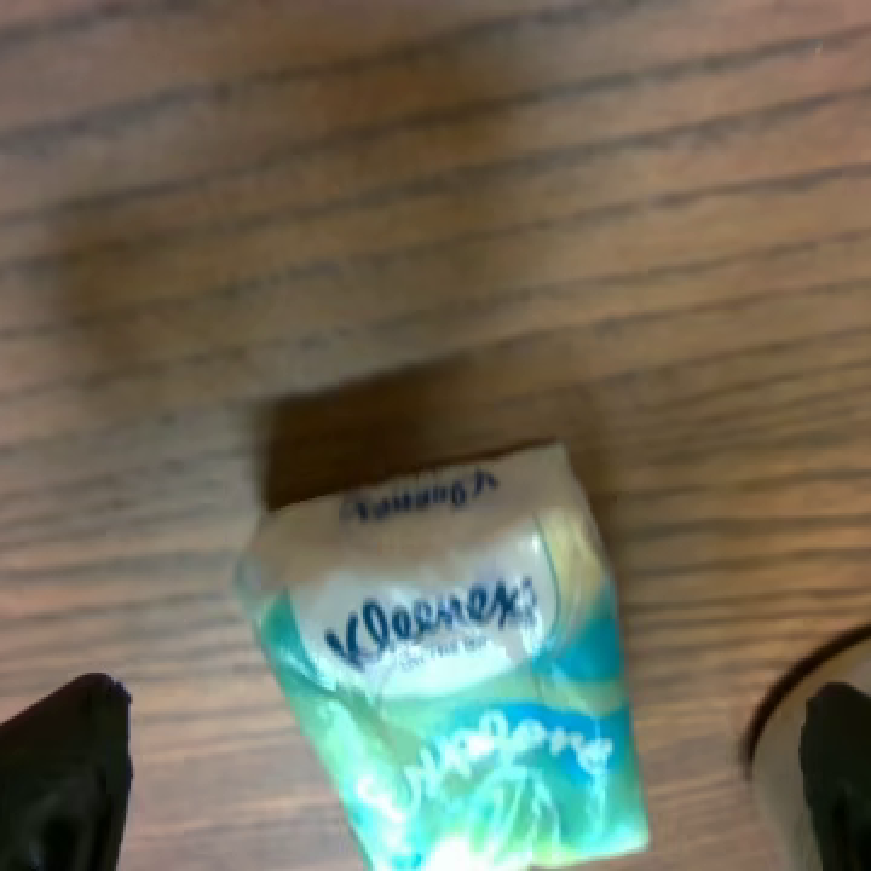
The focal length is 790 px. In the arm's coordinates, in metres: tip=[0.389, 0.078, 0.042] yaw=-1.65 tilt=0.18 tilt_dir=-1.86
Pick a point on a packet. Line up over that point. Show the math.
Packet: at (427, 581)
Spot straight below the gripper: (466, 636)
Offset right in the picture ≈ -0.005 m
Offset up in the picture ≈ 0.008 m
Picture right, in the arm's axes = (cos(yaw), sin(yaw)) = (cos(-1.65), sin(-1.65)) = (-0.079, -0.997)
Picture up, in the arm's axes = (-sin(yaw), cos(yaw)) = (0.997, -0.079)
Move = offset right × picture right + offset up × picture up = -0.005 × (-0.079, -0.997) + 0.008 × (0.997, -0.079) = (0.008, 0.004) m
Target = tip + move = (0.389, 0.078) + (0.008, 0.004) = (0.397, 0.082) m
Length of the move = √(0.008² + 0.004²) = 0.009 m
Already lined up (within 0.02 m)? 0.009 < 0.02, so yes
